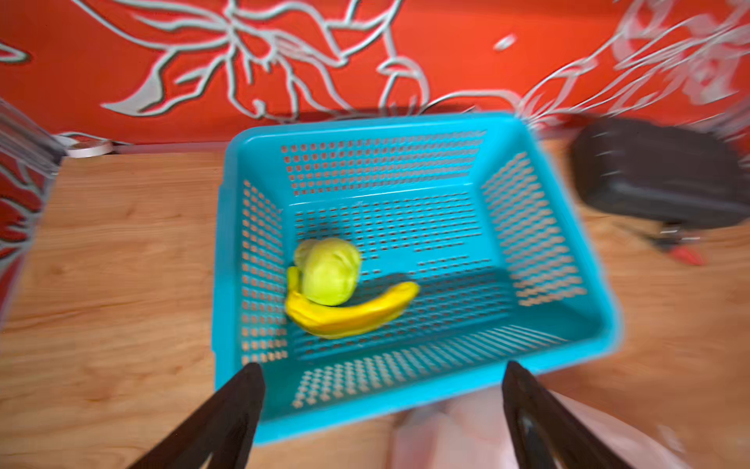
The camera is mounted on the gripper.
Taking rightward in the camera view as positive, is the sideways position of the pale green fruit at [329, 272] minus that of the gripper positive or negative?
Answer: negative
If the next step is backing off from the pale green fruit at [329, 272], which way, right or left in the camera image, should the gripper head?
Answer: right
